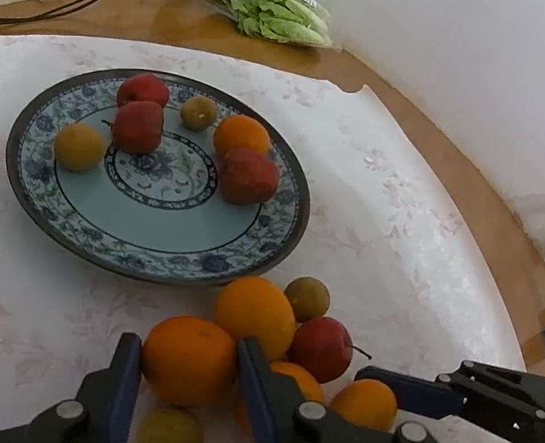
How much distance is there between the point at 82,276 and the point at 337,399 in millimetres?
125

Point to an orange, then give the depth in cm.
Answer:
(190,359), 10.4 cm

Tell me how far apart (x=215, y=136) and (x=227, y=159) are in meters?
0.030

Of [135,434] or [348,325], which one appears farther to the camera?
[348,325]

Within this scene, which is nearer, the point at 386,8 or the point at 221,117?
the point at 221,117

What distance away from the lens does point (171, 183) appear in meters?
0.186

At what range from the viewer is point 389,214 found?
0.287 metres

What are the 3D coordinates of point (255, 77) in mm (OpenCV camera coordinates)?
(-12, -151, 343)

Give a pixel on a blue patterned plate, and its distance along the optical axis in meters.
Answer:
[88, 237], 0.136 meters

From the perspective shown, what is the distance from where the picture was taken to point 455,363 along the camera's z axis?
0.725 ft

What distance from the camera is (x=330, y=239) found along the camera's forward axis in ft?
0.754

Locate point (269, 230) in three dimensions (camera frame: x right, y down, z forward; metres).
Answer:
(-0.001, 0.005, 0.192)

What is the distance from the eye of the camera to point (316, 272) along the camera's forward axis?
204 mm

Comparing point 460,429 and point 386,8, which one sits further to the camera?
point 386,8

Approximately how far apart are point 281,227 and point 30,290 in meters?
0.132

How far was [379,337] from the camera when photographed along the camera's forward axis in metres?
0.198

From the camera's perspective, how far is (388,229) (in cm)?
27.3

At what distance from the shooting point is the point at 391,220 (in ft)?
0.924

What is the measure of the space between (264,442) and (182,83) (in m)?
0.238
